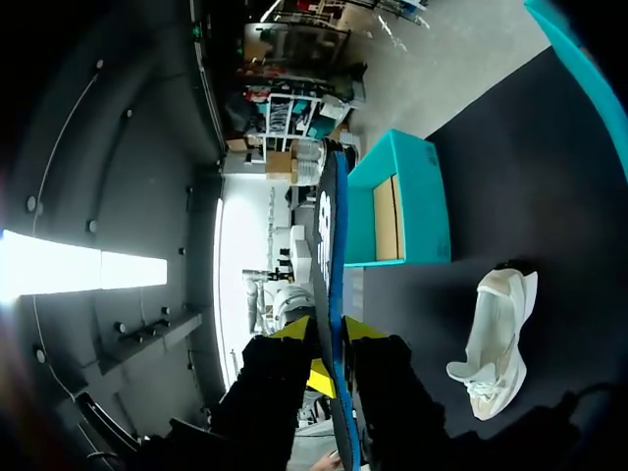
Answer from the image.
**Question:** Who's farther from the camera here, the point at (175, 141) or the point at (192, 184)? Tell me briefly.
**Answer:** The point at (192, 184) is the more distant one.

**Question:** Who's farther from the camera here, the point at (220, 278) or the point at (270, 120)? Tell me briefly.
**Answer:** The point at (220, 278) is the more distant one.

**Question:** Who's farther from the camera here, the point at (219, 231) or the point at (315, 124)? Tell me briefly.
**Answer:** The point at (219, 231) is the more distant one.

**Question:** So how far away from us is the point at (189, 102) in this picture? Tell me briefly.
**Answer:** The point at (189, 102) sits about 2.25 metres away.

**Question:** distance from the point at (189, 102) to the point at (192, 184)? Tell me briefly.
**Answer:** I get 2.42 metres.

